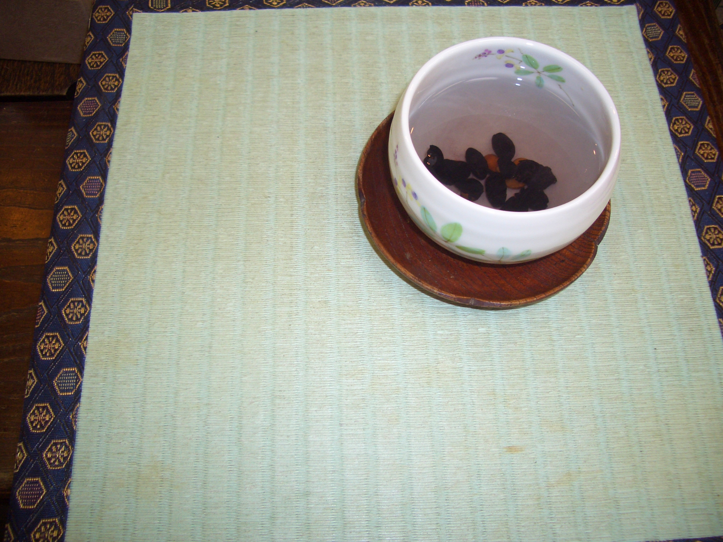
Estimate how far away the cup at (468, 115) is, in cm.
32.7
